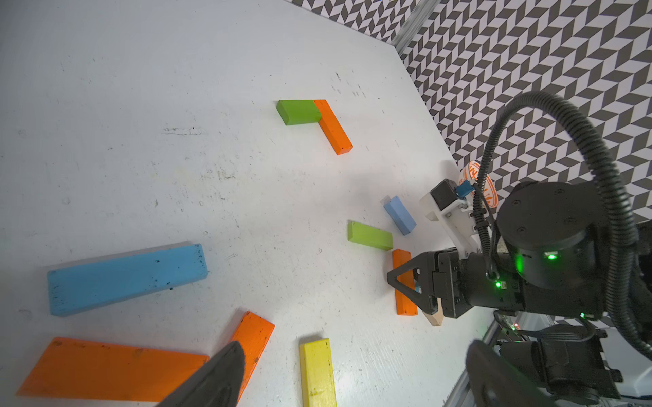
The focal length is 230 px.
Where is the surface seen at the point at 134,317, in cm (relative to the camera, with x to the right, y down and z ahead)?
(-16.2, 7.2, 17.4)

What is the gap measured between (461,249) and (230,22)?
455mm

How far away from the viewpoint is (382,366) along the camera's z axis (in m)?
0.28

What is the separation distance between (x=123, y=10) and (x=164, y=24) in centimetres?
3.6

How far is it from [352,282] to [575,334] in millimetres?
302

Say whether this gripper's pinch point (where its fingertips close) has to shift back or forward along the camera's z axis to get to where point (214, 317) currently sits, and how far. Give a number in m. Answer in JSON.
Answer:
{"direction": "forward", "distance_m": 0.106}

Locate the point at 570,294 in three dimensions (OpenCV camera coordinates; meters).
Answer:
(0.182, 0.059, 0.185)

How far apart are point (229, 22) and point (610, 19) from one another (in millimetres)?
687

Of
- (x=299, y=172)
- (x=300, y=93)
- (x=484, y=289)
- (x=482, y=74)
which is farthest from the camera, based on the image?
(x=482, y=74)

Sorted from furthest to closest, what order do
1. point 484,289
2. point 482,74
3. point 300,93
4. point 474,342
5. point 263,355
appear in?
1. point 482,74
2. point 300,93
3. point 484,289
4. point 263,355
5. point 474,342

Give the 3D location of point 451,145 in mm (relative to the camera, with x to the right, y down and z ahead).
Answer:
(313, -200, 680)

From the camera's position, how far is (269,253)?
250mm

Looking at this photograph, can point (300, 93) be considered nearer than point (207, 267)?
No

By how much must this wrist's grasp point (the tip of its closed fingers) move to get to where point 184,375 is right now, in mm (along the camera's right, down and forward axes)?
(-123, 62, 77)

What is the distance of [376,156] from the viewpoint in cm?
43.6

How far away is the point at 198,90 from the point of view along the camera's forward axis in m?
0.28

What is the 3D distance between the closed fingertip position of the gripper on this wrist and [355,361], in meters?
0.19

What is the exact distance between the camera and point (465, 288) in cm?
25.0

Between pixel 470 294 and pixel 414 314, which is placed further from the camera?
pixel 414 314

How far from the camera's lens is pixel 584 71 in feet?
1.54

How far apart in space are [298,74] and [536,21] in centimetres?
54.2

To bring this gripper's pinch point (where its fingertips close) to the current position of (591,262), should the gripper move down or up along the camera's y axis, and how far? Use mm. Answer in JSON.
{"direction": "up", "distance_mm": 22}

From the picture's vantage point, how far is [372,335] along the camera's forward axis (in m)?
0.28

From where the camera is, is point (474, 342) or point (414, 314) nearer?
point (474, 342)

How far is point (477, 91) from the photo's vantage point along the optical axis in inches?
23.93

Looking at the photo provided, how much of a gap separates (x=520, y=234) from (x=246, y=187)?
0.26 meters

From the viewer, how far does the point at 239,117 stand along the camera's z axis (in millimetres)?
295
